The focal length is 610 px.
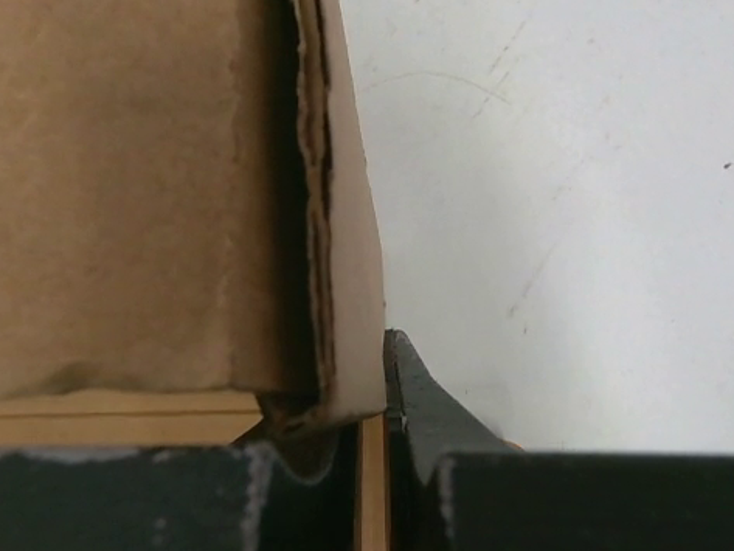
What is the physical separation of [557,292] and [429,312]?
0.047 metres

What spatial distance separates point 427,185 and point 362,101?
4.3cm

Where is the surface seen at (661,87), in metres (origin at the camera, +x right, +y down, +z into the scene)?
(0.112, -0.072, 0.228)

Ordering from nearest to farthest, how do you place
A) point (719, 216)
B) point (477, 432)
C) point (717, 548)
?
point (717, 548) → point (477, 432) → point (719, 216)

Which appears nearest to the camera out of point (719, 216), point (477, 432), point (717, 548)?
point (717, 548)

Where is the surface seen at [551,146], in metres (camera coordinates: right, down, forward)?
(0.069, -0.049, 0.228)

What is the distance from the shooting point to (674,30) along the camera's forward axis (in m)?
0.232

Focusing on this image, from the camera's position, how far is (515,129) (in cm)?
23.1

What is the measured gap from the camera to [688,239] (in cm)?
21.7

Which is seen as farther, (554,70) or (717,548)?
(554,70)

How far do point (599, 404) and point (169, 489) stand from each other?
0.665 feet

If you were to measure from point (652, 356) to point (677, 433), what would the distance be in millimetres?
27

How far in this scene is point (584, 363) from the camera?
21.4 cm

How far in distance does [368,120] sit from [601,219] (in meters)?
0.096

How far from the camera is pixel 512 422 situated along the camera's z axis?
0.214 m

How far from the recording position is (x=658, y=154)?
22.3 centimetres

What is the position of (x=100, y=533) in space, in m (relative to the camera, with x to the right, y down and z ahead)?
(-0.014, 0.014, 0.032)

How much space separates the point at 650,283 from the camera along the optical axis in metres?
0.216

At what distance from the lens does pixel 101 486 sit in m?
0.034

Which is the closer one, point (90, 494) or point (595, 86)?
point (90, 494)

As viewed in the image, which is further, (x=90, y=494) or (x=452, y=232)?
(x=452, y=232)

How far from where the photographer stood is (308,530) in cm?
5.0

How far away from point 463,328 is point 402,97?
9.3cm
